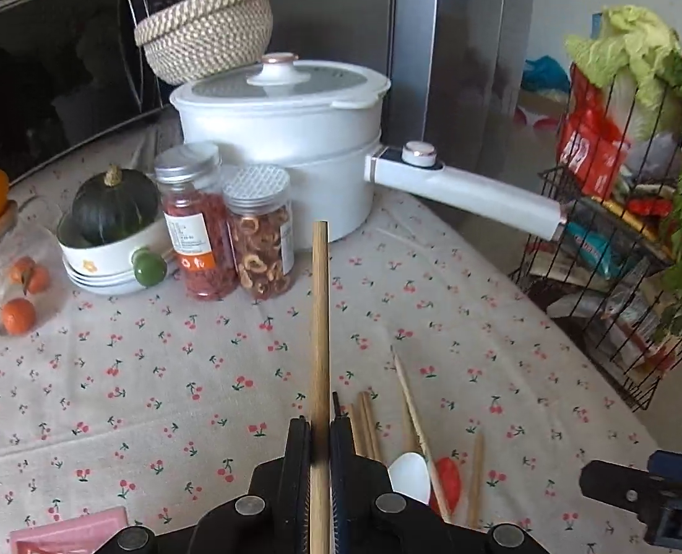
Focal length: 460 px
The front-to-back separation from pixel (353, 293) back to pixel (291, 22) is 18.9 cm.
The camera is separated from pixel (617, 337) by 41.9 cm.
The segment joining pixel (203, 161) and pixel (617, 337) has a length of 53.6 cm.
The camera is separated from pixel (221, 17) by 33.8 cm.
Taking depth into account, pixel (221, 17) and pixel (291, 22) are 29.7 cm apart.
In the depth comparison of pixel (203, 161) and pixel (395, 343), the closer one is pixel (203, 161).
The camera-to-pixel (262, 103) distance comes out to 29.8 cm.
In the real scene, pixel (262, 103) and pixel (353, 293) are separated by 20.4 cm, point to point.
